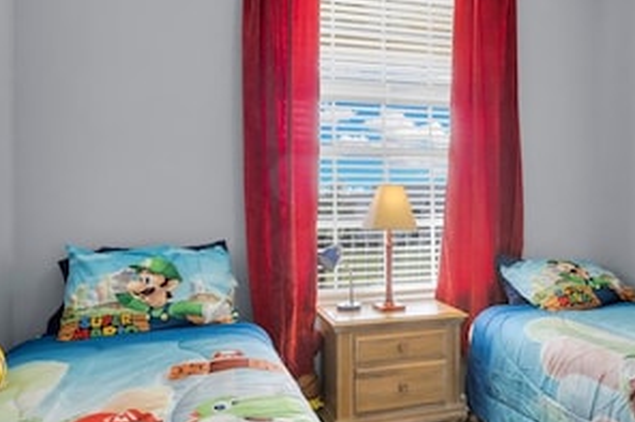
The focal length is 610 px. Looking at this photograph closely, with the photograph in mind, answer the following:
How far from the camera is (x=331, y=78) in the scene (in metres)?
3.23

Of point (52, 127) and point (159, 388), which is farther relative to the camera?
point (52, 127)

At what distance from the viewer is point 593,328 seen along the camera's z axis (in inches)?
96.5

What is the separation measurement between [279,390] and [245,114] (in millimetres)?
1570

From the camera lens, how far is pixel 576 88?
3.45 m

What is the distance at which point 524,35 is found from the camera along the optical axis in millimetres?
3379

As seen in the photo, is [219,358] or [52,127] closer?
[219,358]

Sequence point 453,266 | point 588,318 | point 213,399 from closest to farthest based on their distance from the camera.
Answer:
point 213,399 → point 588,318 → point 453,266

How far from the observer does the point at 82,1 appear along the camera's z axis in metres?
2.98

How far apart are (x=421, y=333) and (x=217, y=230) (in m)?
1.08

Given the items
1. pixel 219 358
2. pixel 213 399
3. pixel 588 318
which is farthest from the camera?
pixel 588 318

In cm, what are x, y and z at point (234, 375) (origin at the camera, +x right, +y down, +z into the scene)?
(-23, 50, 194)

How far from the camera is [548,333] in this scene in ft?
8.15

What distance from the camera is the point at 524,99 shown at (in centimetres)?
337

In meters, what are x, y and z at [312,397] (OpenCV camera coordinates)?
(0.00, 0.90, 3.00)

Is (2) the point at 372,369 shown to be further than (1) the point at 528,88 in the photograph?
No

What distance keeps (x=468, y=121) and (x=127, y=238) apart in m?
1.77

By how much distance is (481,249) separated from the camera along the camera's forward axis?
127 inches

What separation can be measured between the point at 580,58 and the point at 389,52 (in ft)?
3.92

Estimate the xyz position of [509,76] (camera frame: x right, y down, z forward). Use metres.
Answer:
(1.07, -0.75, 3.27)

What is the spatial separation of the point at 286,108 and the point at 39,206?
114 centimetres

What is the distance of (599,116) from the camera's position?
3.45m

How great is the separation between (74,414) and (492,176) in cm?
229
